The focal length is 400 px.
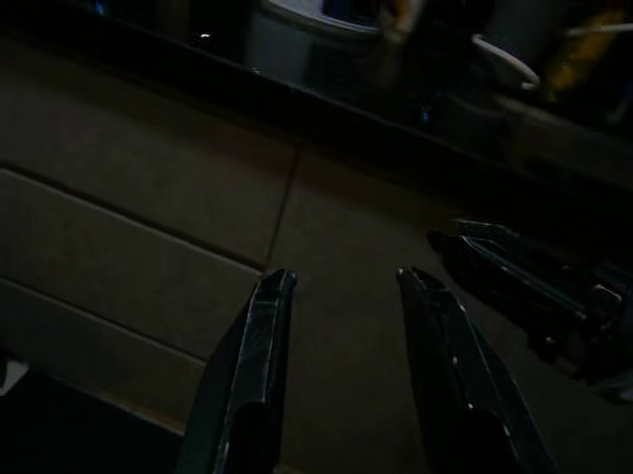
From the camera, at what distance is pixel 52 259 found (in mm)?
581

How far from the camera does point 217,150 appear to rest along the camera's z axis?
1.393 ft

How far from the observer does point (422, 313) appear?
87mm

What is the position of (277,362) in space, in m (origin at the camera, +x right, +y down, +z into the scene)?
(-0.008, 0.023, 0.074)

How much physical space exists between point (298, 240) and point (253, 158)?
0.106 metres

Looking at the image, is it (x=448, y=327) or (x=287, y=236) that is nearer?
(x=448, y=327)

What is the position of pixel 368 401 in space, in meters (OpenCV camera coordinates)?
(0.069, 0.237, 0.577)

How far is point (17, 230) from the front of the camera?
1.859 feet

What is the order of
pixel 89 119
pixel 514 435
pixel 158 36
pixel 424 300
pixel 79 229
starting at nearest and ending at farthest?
pixel 514 435, pixel 424 300, pixel 158 36, pixel 89 119, pixel 79 229

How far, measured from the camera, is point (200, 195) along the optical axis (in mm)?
460

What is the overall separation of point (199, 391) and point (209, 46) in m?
0.369

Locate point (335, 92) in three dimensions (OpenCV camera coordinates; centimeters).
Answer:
(1.4, -13.4, 37.6)

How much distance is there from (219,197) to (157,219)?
9.5 centimetres

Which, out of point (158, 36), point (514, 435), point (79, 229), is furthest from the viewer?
point (79, 229)

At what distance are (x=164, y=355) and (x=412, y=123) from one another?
0.524m

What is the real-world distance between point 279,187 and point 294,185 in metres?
0.017

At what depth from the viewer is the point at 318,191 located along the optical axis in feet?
1.389

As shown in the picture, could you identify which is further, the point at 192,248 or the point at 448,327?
the point at 192,248

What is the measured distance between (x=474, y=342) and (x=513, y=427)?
0.017m

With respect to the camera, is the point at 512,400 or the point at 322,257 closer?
the point at 512,400

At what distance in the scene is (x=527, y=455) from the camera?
0.062 metres

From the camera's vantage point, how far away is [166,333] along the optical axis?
2.001 ft

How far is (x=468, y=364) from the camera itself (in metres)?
0.073
